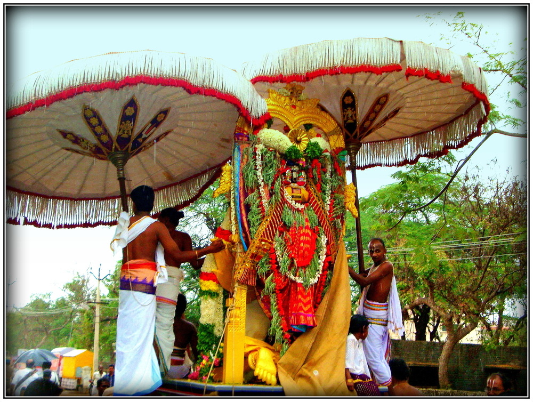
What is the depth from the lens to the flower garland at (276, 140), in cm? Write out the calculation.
Edges: (258, 132), (291, 146)
True span across the line of sight ≈ 36.2 cm
Span in pixels = √((291 - 258)² + (146 - 132)²) = 36 px
Focal length ≈ 670 px
Distance from the camera = focal length × true span / span in pixels = 670 × 36.2 / 36 = 673.7 cm
